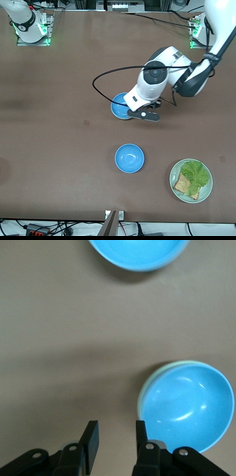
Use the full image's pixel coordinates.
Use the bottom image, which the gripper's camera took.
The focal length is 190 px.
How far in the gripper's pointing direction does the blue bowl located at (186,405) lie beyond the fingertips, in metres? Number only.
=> 0.150
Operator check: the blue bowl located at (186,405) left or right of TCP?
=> right
